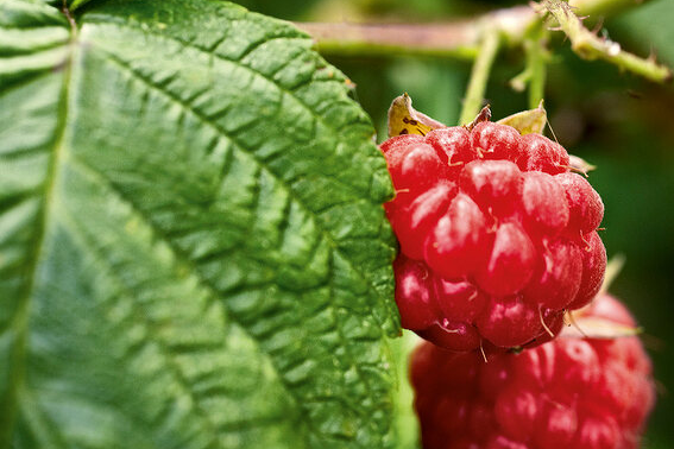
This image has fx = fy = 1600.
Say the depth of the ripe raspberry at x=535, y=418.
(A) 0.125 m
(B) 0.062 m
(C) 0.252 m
A
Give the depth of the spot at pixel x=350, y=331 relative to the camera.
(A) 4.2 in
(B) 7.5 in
A
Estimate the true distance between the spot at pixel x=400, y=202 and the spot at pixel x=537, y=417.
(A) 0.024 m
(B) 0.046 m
A
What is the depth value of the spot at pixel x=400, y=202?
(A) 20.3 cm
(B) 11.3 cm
B
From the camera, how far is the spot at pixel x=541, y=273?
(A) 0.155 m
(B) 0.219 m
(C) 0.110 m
C
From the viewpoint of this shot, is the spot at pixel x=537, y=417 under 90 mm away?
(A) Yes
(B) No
B
